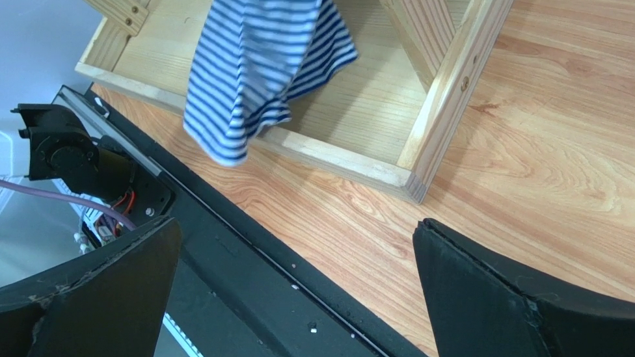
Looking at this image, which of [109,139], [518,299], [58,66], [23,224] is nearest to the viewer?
[518,299]

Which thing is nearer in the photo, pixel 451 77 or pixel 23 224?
pixel 451 77

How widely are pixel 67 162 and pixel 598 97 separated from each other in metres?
0.51

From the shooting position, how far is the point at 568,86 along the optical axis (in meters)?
0.35

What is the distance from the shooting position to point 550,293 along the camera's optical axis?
0.265ft

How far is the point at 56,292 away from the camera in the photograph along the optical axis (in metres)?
0.08

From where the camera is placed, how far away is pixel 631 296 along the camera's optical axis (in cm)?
28.8

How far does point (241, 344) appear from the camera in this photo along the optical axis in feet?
1.33

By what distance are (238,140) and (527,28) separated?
275 millimetres

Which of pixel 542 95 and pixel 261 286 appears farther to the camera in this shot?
pixel 261 286

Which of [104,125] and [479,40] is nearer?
[479,40]

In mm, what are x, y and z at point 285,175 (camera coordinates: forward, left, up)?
(449, 34, 3)

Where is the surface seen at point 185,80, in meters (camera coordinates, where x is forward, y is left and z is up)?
(0.569, 0.182, 0.135)

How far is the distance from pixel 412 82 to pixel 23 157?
402 mm

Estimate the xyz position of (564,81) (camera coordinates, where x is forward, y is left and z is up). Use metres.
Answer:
(0.350, -0.200, 0.079)

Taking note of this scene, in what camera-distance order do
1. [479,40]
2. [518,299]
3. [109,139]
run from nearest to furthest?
[518,299] < [479,40] < [109,139]

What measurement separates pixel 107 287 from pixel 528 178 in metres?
0.33

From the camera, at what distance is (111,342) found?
3.79 inches

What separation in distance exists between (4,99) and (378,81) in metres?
0.65

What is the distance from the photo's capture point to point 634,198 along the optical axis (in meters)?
0.30

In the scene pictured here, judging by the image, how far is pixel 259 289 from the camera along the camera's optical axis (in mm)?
417

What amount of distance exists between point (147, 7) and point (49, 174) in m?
0.36

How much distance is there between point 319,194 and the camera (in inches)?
16.64
